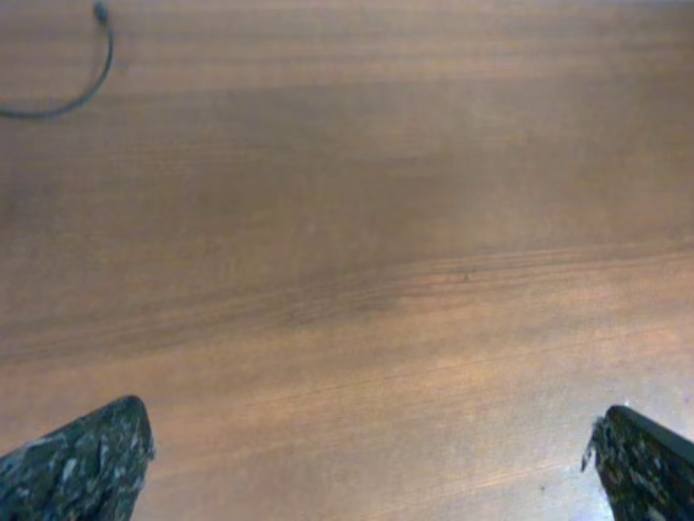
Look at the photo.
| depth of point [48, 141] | 47.5 cm |
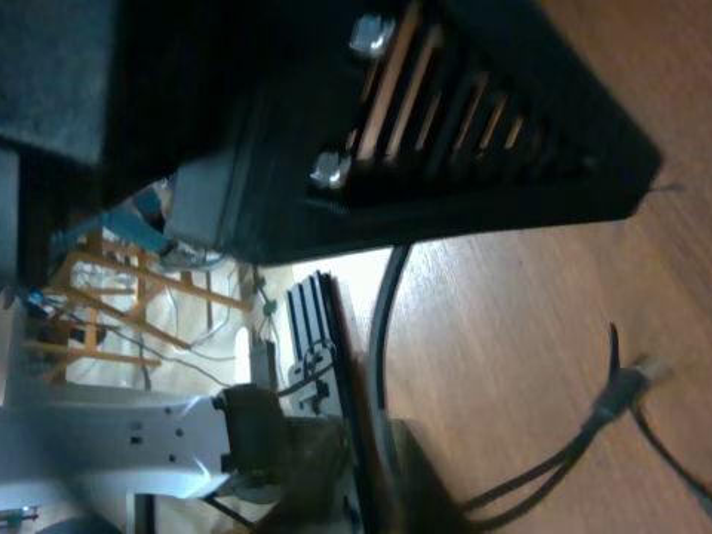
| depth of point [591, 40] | 43.1 cm |
